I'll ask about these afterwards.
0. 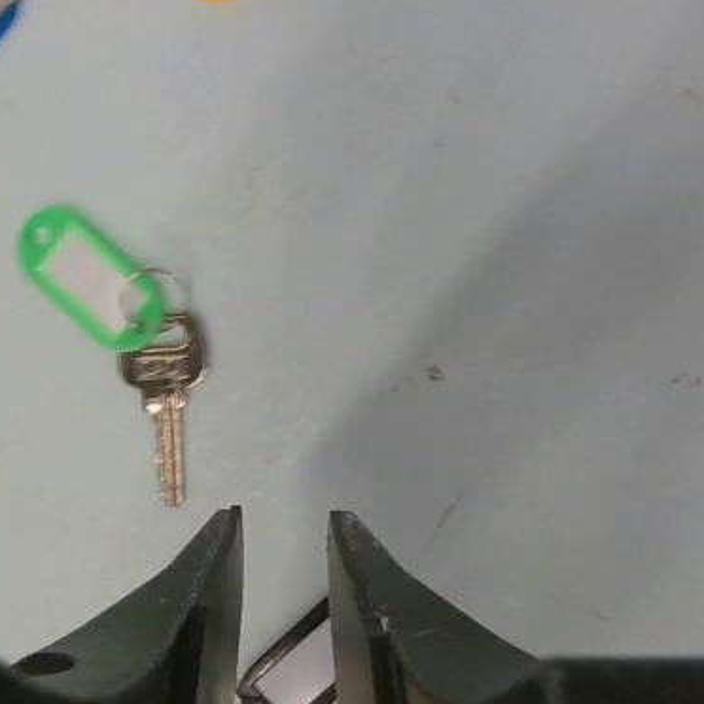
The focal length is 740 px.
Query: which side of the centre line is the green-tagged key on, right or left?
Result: left
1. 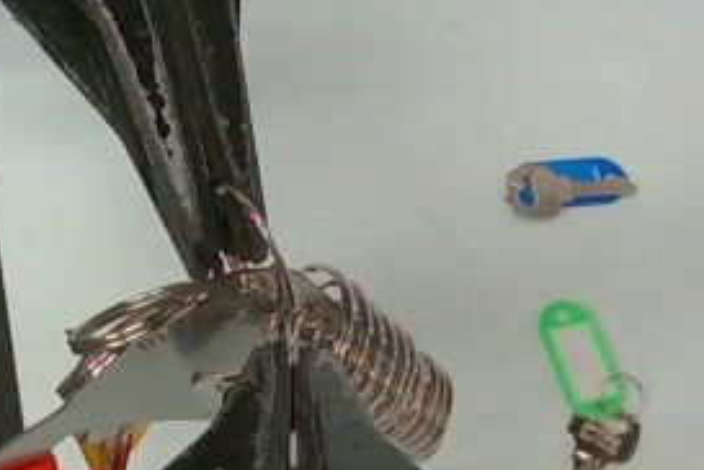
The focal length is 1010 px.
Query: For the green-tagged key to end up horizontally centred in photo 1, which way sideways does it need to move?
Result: left
